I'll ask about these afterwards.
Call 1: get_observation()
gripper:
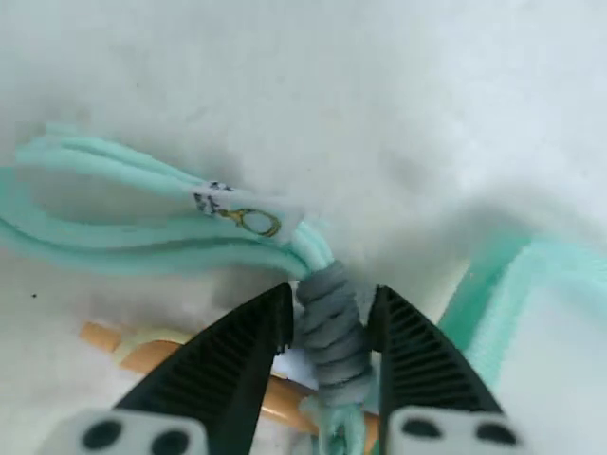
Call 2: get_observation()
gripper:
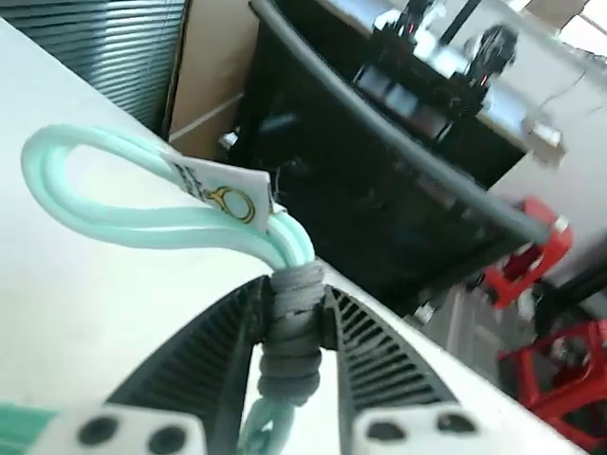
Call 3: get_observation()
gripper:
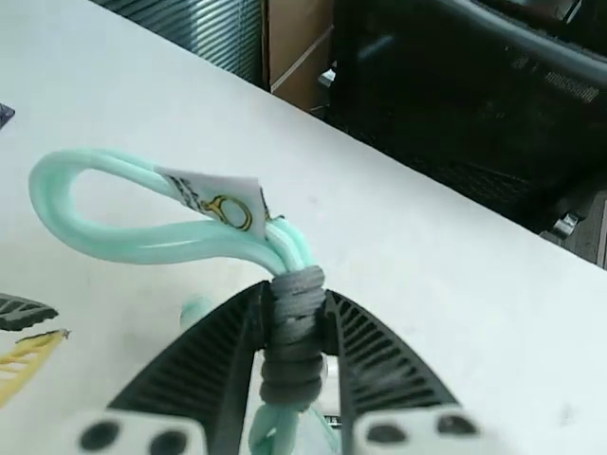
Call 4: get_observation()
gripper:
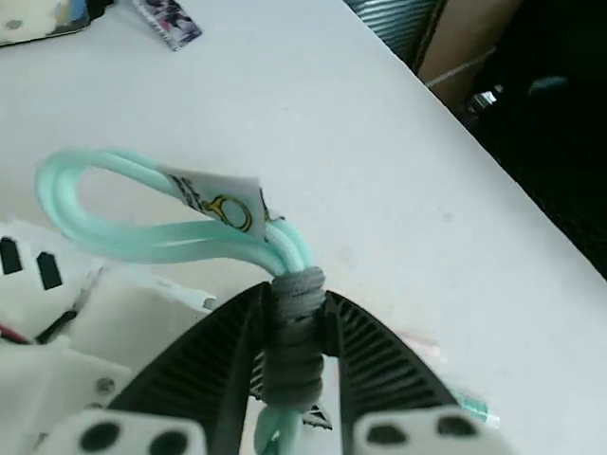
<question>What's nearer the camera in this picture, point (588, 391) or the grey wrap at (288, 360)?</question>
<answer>The grey wrap at (288, 360) is nearer the lens.</answer>
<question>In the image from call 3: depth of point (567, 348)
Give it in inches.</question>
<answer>I'd say 17.7 inches.</answer>
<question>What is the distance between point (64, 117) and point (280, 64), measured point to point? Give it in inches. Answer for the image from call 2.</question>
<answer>Approximately 11.0 inches.</answer>
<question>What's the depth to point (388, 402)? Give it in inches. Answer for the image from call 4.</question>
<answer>Its depth is about 3.3 inches.</answer>
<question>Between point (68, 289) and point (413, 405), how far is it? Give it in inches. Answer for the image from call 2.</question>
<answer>They're about 15.5 inches apart.</answer>
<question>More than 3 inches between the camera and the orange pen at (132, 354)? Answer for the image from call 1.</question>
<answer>Yes.</answer>
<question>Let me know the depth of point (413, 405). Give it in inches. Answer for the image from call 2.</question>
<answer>About 3.2 inches from the camera.</answer>
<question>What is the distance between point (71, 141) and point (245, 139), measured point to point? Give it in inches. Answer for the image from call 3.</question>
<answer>Just about 7.6 inches.</answer>
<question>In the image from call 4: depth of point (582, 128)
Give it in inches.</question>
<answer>It's about 24.2 inches away.</answer>
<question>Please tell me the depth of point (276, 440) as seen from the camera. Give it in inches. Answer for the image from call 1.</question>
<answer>6.8 inches or so.</answer>
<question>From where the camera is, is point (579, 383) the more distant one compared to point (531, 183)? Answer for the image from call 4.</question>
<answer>No.</answer>
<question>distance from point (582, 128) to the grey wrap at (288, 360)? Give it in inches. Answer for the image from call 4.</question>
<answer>Around 25.7 inches, point to point.</answer>
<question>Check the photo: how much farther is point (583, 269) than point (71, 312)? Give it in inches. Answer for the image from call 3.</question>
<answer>My estimate is 5.8 inches.</answer>
